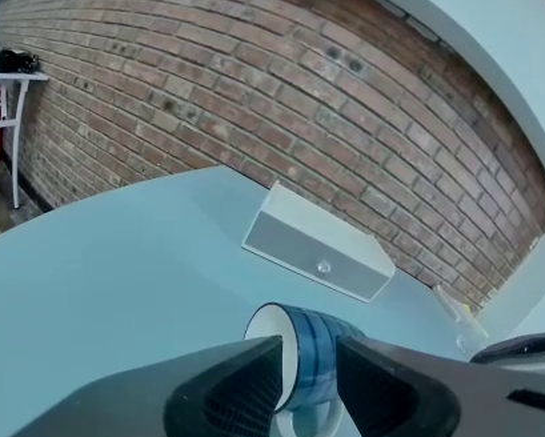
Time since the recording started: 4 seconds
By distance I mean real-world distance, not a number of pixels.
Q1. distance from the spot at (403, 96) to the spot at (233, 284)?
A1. around 62.4cm

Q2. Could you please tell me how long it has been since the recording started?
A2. 4 seconds

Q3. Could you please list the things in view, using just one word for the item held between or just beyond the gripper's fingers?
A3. Mug

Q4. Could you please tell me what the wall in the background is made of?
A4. Reddish-brown brick

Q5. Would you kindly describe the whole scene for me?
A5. A wide-angle, tilted view shows a pale blue surface in front of a brick wall. A blue and white mug lies on its side near the dark gripper fingers, and a white box-like drawer unit with a small round knob sits behind it. Part of a white piece of furniture is visible at the far left.

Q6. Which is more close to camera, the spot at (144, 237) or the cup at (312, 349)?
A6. the cup at (312, 349)

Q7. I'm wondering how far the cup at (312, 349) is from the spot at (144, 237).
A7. around 21.7cm

